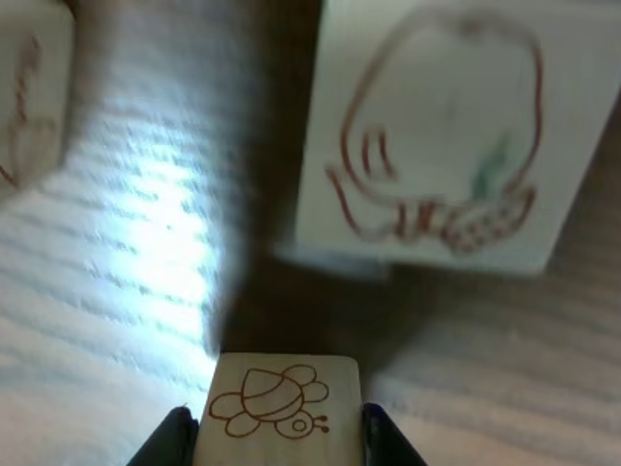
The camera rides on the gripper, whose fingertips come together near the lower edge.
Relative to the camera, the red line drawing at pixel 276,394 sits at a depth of 9 cm.
